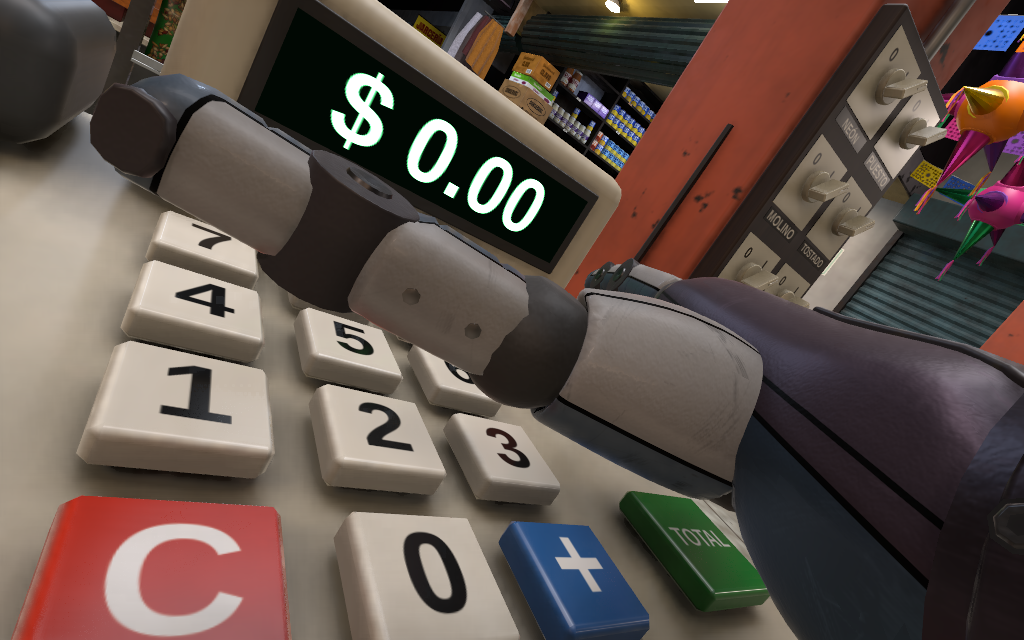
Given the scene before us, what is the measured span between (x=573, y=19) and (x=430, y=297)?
18.674 ft

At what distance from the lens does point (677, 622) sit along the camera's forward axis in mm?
139

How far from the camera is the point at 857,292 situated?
493.4 cm

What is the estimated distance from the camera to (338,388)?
12.8 centimetres

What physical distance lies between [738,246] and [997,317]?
17.072 feet

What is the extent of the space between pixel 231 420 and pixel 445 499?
5.7cm

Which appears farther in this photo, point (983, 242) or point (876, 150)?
point (983, 242)

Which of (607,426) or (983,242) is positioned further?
(983,242)

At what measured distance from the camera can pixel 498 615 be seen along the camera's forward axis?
0.091 m

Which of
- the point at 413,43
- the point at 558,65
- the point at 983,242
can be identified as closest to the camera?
the point at 413,43

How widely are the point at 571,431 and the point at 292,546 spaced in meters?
0.063

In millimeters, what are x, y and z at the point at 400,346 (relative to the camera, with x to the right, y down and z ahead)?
(-45, 11, 199)

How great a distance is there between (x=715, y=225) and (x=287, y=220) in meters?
0.562

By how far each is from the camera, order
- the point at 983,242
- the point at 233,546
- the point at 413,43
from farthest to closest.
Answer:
the point at 983,242, the point at 413,43, the point at 233,546

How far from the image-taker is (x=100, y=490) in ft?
0.272

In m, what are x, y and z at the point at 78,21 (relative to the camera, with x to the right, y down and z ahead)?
(-0.151, -0.104, 0.172)

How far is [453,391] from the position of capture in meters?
0.166

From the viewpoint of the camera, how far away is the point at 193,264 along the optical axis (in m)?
0.151

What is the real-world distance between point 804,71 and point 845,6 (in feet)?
0.232

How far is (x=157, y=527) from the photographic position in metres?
0.071

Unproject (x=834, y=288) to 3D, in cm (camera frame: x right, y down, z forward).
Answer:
(335.1, -32.7, 512.4)

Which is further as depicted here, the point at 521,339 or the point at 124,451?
the point at 124,451

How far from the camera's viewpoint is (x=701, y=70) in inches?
24.79
